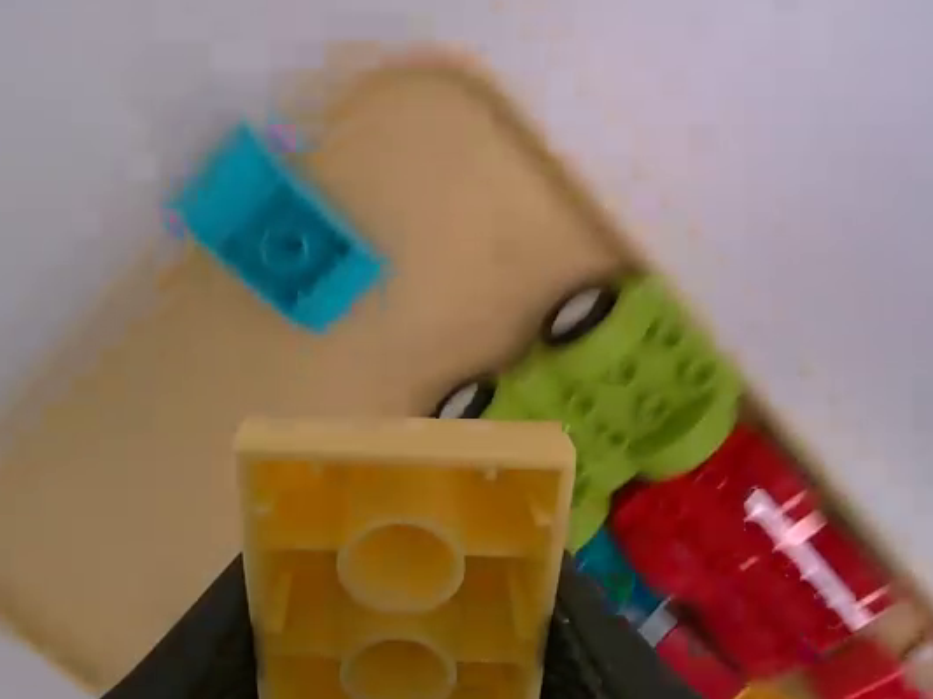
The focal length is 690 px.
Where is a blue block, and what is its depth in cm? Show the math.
Position in the image: (268, 225)
Endpoints: (201, 166), (350, 307)
Size in the image = √((350 - 201)² + (307 - 166)²) = 205 px
Physical size ≈ 5.8 cm
Distance from the camera = focal length · physical size / size in the image = 690 · 5.8 / 205 = 19.5 cm
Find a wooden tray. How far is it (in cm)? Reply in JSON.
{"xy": [90, 517], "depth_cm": 25.6}
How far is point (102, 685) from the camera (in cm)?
28.3
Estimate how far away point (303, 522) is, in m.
0.070
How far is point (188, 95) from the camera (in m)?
0.208
